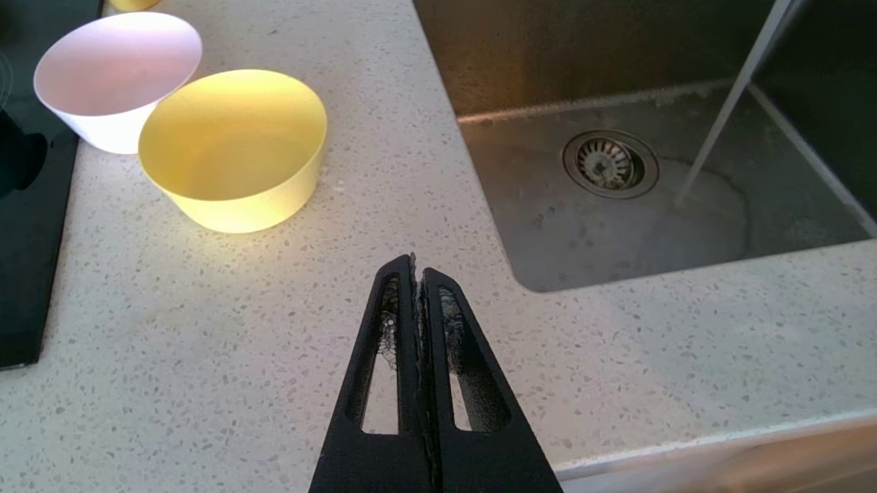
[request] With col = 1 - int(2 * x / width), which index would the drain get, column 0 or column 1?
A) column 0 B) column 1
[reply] A
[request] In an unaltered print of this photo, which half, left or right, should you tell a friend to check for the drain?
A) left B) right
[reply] B
